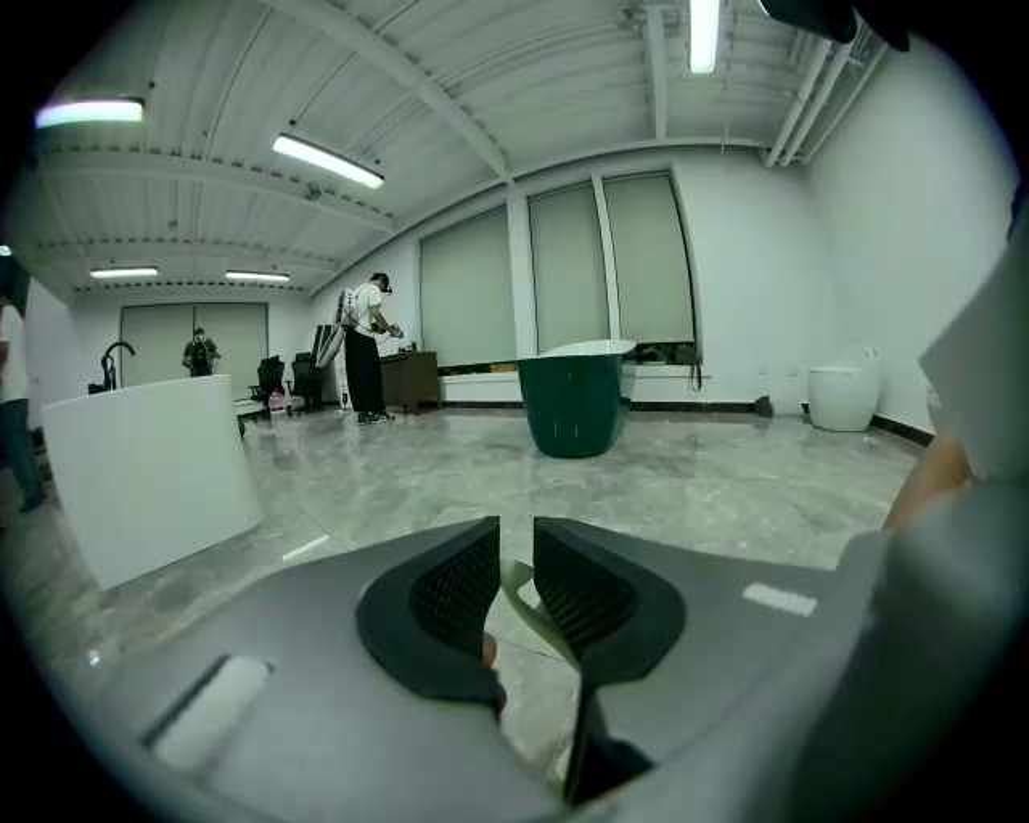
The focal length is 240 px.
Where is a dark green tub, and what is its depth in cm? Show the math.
Pixel: (573, 402)
Edges: (524, 405), (620, 395)
Span in the image = sqrt((620 - 524)^2 + (405 - 395)^2) = 97 px
Physical span ≈ 47.0 cm
Depth = focal length * physical span / span in the image = 240 * 47.0 / 97 = 116.3 cm
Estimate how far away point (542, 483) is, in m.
0.966
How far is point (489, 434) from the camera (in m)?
1.739
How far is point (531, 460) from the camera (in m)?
1.222
